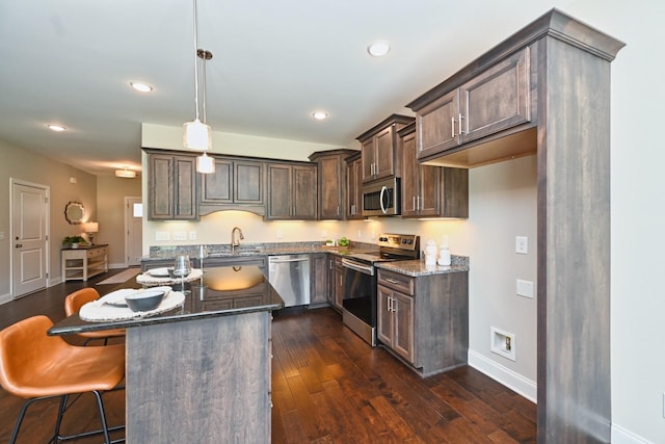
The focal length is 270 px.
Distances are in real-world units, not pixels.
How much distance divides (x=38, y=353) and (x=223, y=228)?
2848 millimetres

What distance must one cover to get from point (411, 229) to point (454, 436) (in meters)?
2.05

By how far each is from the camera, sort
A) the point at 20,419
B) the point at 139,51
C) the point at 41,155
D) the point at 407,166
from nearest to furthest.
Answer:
the point at 20,419 < the point at 139,51 < the point at 407,166 < the point at 41,155

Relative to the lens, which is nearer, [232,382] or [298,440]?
[232,382]

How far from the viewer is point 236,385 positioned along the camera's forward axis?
1407 mm

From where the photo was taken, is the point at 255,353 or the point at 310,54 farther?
the point at 310,54

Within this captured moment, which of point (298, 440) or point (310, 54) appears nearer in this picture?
point (298, 440)

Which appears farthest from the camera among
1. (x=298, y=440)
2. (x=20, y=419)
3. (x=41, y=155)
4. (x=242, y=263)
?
(x=41, y=155)

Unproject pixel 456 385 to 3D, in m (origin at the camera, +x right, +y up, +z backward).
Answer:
(1.04, -1.36, -2.28)

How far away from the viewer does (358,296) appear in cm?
327

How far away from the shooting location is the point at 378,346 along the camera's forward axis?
9.61 ft

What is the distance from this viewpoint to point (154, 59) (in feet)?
7.42

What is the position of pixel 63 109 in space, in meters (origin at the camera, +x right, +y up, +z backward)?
(-3.22, 1.34, -3.27)

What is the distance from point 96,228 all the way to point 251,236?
593 centimetres

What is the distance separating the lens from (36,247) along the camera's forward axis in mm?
5355

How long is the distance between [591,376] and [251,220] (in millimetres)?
4035

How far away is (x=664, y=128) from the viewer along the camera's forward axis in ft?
4.63

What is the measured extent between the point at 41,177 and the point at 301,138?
550 centimetres

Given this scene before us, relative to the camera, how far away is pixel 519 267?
2168 mm

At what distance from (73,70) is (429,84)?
3.25 metres

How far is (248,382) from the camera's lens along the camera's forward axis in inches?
56.1

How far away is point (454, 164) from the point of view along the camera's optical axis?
237cm

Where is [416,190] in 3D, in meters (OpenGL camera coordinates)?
(0.83, 0.31, -2.72)
